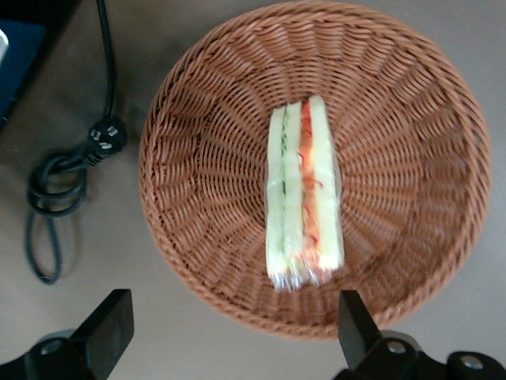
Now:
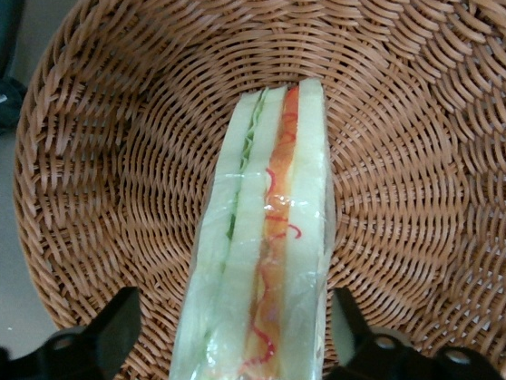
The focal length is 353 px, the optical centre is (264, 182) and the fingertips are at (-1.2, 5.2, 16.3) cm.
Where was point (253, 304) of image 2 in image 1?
[303, 222]
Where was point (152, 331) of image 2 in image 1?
[231, 270]
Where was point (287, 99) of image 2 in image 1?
[302, 110]
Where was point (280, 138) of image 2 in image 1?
[302, 134]
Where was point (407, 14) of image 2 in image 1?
[368, 50]
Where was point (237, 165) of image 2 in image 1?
[279, 153]
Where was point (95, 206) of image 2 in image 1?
[184, 193]
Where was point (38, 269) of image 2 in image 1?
[160, 236]
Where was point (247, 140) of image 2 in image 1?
[282, 138]
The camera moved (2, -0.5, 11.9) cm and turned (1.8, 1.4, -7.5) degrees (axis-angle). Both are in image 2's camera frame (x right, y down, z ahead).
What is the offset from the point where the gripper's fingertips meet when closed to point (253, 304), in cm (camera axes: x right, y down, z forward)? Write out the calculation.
In image 1: (303, 222)
Lens distortion: small
Corrected for the turn = (303, 222) rotated by (-1.8, -1.4, 7.5) degrees = (288, 237)
Disparity in y = 237 − 304 = -67 px
Pixels from centre = 237 − 182 = 55 px
Depth = (focal length × move down − pixels from centre × move ahead) ÷ disparity = (353 × (-0.5) − 55 × 11.9) ÷ (-67) = (-176.5 − 654.5) ÷ (-67) = -831 ÷ (-67) = 12.4 cm
Right of the camera = (x − centre x) × depth ÷ focal length = (253 − 264) × 12.4 ÷ 353 = -0.4 cm
Down from the camera = (y − centre y) × depth ÷ focal length = (304 − 182) × 12.4 ÷ 353 = 4.3 cm
Offset = (right, down, depth) − fingertips = (-0.4, 4.3, 12.4) − (-1.2, 5.2, 16.3) = (0.8, -0.9, -3.9) cm
Between the fingers? maybe
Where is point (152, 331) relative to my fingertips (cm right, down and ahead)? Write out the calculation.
In image 1: (231, 270)
Lens distortion: small
Corrected for the turn = (231, 270) rotated by (-1.8, -1.4, 7.5) degrees = (210, 276)
Disparity in x = 210 − 152 = 58 px
Pixels from centre = 210 − 264 = -54 px
Depth = (focal length × move right − pixels from centre × move ahead) ÷ disparity = (353 × 2 − (-54) × 11.9) ÷ 58 = (706 − (-642.6)) ÷ 58 = 1348.6 ÷ 58 = 23.3 cm
Right of the camera = (x − centre x) × depth ÷ focal length = (152 − 264) × 23.3 ÷ 353 = -7.4 cm
Down from the camera = (y − centre y) × depth ÷ focal length = (331 − 182) × 23.3 ÷ 353 = 9.8 cm
Offset = (right, down, depth) − fingertips = (-7.4, 9.8, 23.3) − (-1.2, 5.2, 16.3) = (-6.2, 4.6, 7.0) cm
Between the fingers? no
